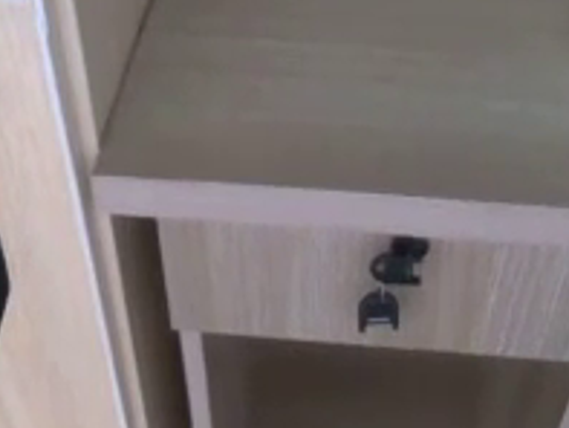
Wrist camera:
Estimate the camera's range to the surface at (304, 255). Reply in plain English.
From the lens, the surface at (304, 255) is about 55.1 centimetres away.
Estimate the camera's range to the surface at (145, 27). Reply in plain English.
From the lens, the surface at (145, 27) is about 60.8 centimetres away.
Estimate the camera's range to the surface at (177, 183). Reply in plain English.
From the lens, the surface at (177, 183) is about 51.1 centimetres away.
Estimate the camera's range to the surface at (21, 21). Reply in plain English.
From the lens, the surface at (21, 21) is about 45.0 centimetres away.
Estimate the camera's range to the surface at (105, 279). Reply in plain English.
From the lens, the surface at (105, 279) is about 57.5 centimetres away.
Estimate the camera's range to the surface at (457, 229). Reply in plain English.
From the lens, the surface at (457, 229) is about 51.3 centimetres away.
